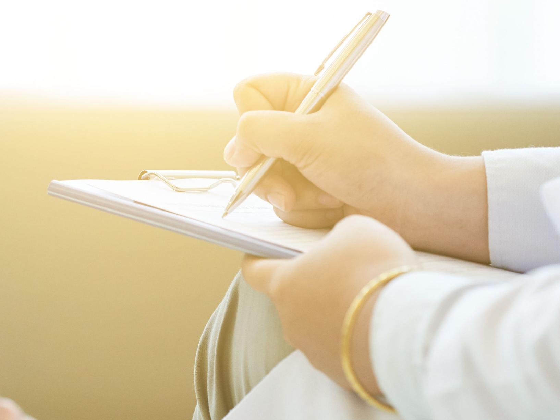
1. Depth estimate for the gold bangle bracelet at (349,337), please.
about 58.1 cm
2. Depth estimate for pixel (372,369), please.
about 58.4 cm
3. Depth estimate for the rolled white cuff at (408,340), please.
about 55.4 cm
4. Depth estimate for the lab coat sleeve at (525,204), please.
about 73.8 cm
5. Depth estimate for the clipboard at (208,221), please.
about 65.1 cm
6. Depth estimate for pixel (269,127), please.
about 72.5 cm
